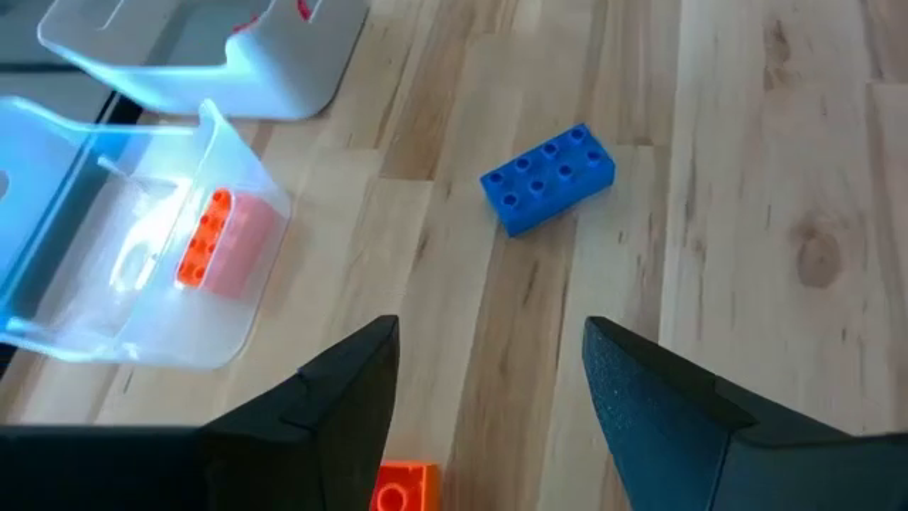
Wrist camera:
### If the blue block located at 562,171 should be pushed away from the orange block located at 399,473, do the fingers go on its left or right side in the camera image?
left

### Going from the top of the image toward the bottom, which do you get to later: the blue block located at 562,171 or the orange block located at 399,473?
the orange block

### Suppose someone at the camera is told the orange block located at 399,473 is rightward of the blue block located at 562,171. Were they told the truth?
no

